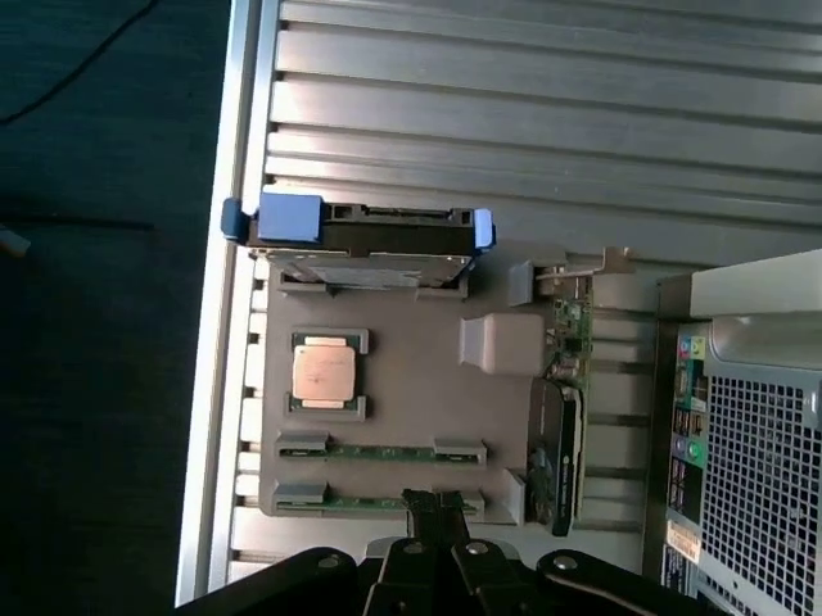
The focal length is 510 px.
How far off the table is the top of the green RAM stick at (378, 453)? ~3.2 centimeters
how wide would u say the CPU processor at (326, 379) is ~4.7 centimeters
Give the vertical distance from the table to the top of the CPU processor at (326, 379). ~2.5 centimeters
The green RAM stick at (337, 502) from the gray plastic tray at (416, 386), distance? ~9.7 centimeters
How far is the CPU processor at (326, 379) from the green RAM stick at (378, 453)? ~6.3 centimeters
